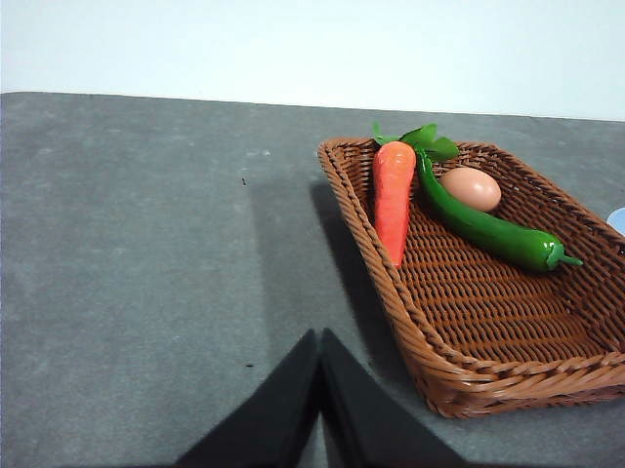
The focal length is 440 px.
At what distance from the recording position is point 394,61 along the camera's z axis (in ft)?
2.323

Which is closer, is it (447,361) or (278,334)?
(447,361)

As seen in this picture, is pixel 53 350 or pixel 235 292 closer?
pixel 53 350

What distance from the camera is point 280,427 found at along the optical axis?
0.076 meters

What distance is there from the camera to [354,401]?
8.3 cm

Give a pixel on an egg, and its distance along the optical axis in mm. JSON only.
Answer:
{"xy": [471, 187], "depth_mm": 411}

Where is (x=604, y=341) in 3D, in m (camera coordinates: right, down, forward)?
(0.189, 0.071, 0.296)

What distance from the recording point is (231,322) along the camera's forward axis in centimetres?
29.5

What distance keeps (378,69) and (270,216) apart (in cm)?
40.9

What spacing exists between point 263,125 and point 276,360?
42.9cm

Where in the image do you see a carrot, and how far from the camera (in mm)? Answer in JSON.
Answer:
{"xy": [394, 197], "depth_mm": 367}

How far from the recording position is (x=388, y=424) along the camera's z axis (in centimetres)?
7.6

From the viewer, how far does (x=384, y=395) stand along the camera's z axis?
85mm

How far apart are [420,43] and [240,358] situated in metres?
0.606

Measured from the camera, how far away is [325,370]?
103 millimetres

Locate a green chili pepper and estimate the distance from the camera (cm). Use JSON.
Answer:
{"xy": [482, 227], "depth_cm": 37.2}

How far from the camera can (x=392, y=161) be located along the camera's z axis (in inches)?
15.28

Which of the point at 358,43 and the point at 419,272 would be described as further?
the point at 358,43

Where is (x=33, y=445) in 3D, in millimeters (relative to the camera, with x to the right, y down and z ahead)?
(-138, 101, 213)

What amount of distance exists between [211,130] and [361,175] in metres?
0.253
